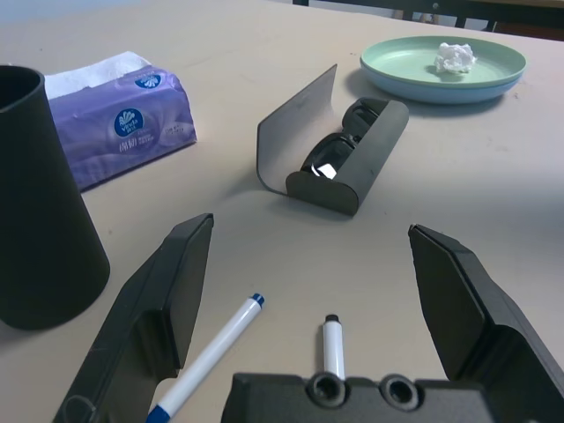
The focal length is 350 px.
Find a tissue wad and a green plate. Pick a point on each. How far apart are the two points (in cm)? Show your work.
Tissue wad: at (456, 57), depth ≈ 43.5 cm
Green plate: at (445, 70), depth ≈ 45.1 cm
Gap across the image ≈ 1.2 cm
Depth gap = 45.1 - 43.5 = 1.6 cm
Total distance = √(gap across the image² + depth gap²) = √(1.2² + 1.6²) = 2.0 cm
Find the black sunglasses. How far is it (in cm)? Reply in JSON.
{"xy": [339, 152], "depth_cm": 27.6}
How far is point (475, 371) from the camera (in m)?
0.085
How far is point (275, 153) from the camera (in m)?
0.297
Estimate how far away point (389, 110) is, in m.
0.328
